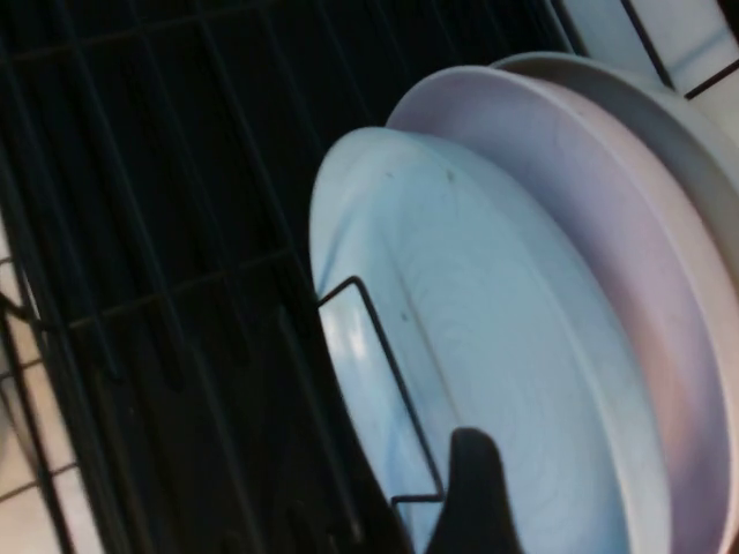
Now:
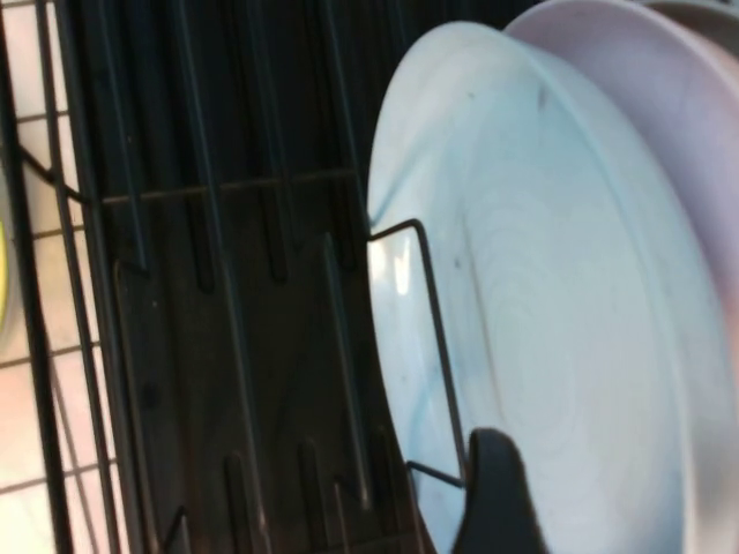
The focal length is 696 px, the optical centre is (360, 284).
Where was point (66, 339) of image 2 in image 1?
[60, 460]
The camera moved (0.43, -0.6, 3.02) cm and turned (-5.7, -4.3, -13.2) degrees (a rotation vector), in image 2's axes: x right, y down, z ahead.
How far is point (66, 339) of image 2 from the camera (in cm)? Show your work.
In image 1: (60, 460)
Lens distortion: small
Corrected for the turn = (60, 460) rotated by (5.7, 4.3, 13.2) degrees = (101, 321)
Shift in x = 101 − 66 = 35 px
Pixels from centre = 101 − 360 = -259 px
Depth = (focal length × move right − pixels from centre × move ahead) / shift = (696 × 0.43 − (-259) × 3.02) / 35 = (299.28 − (-782.18)) / 35 = 1081.46 / 35 = 30.9 cm
